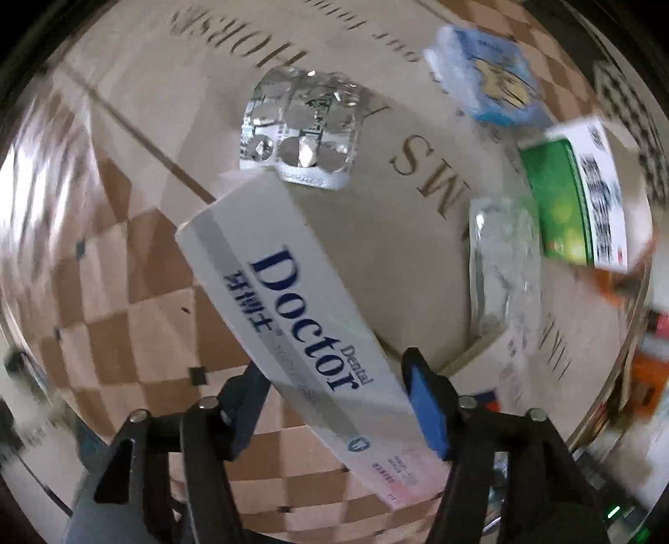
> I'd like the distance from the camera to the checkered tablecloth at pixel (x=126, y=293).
About 0.149 m
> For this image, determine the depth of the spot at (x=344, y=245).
About 0.162 m
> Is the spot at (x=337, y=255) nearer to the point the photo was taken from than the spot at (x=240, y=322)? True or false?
False
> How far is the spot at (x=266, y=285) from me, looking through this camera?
About 0.076 m
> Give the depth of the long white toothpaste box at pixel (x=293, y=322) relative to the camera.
About 0.079 m
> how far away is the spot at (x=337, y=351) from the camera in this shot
About 0.084 m
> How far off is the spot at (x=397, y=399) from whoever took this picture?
About 0.091 m
